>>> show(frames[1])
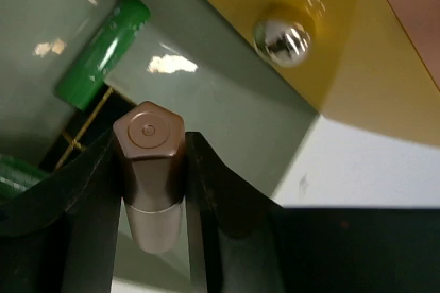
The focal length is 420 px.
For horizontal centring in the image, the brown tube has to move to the right.
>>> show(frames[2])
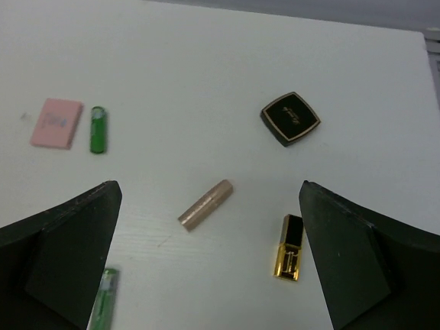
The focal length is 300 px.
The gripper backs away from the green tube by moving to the right.
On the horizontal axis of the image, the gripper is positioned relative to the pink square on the right.
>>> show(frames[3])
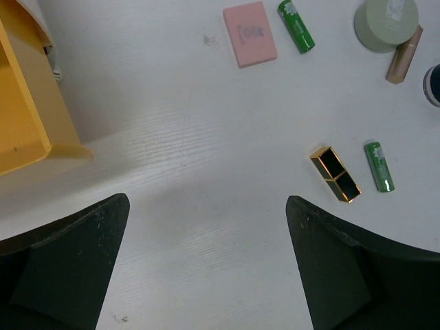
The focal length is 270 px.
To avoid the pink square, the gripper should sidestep left.
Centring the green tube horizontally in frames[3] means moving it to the left.
